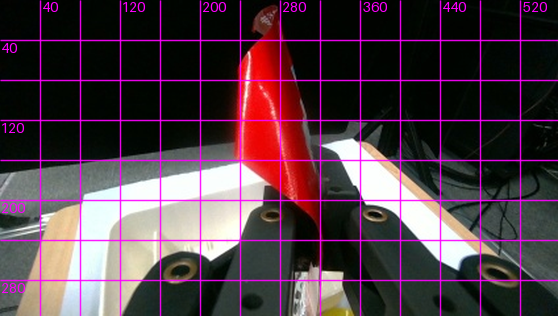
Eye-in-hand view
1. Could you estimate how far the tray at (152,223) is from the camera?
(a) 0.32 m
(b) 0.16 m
a
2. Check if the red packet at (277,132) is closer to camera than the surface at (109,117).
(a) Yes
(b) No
a
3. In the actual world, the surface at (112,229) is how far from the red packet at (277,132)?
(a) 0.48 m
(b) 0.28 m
b
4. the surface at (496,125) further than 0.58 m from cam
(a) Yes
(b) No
a
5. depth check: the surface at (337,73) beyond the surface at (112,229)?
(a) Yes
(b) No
a
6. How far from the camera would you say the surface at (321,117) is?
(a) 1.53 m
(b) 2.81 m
a
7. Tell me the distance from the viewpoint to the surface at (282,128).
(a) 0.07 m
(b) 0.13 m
a
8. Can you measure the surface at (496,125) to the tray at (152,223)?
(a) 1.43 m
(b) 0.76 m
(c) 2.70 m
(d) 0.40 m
a
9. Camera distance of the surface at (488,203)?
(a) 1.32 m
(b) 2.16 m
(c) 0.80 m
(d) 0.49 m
a
